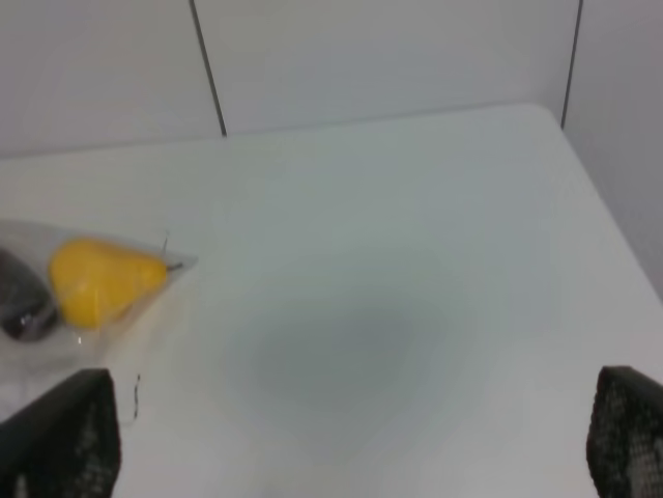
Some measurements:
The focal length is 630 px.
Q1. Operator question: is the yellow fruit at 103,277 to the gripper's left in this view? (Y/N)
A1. Y

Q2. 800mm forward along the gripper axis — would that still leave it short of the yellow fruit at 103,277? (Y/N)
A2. N

